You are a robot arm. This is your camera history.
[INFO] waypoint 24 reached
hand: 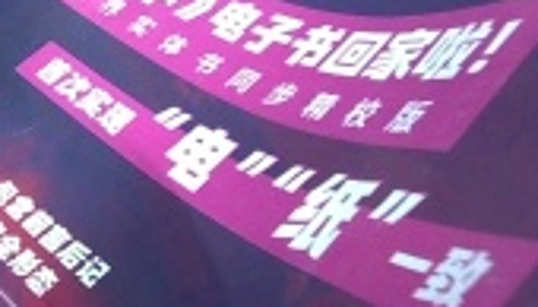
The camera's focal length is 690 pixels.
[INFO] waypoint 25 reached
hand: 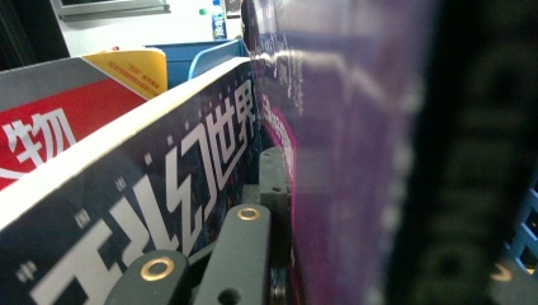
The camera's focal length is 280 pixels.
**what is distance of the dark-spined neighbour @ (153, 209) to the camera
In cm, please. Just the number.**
8.4

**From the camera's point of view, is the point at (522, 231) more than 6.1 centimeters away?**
yes

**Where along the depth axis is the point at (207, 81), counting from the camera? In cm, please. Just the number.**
12.6

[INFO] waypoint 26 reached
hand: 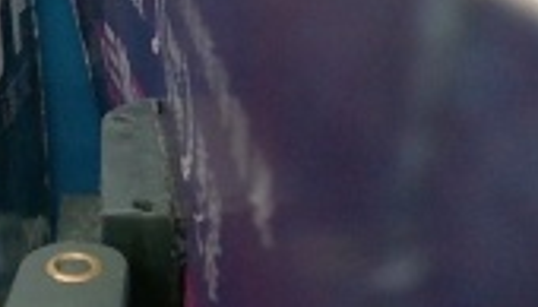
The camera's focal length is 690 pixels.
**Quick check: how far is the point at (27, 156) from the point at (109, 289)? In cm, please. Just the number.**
12.7

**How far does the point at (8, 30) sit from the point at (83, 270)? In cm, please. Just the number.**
10.8

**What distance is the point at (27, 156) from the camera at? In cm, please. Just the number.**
18.7

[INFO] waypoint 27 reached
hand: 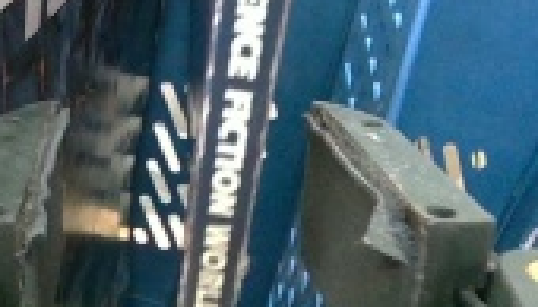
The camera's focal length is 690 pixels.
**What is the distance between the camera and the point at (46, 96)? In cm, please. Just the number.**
11.1

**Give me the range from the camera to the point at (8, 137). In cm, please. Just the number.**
8.0

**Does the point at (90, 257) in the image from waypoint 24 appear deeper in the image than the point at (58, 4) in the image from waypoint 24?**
no

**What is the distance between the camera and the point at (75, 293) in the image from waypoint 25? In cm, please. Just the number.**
5.5

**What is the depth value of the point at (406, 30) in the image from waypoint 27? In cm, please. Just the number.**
16.0

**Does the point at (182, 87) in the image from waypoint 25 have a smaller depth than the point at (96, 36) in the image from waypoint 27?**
yes

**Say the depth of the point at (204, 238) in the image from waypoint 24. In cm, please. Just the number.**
11.2

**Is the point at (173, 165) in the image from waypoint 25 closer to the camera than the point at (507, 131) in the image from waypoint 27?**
yes

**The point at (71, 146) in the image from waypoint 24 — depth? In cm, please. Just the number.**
12.5

